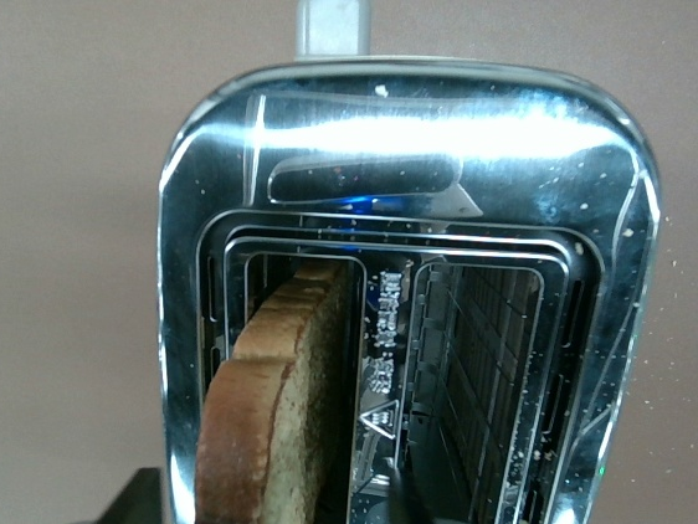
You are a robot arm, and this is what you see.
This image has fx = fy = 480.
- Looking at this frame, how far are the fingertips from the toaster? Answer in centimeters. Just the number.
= 11.4
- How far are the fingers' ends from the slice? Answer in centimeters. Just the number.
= 5.1
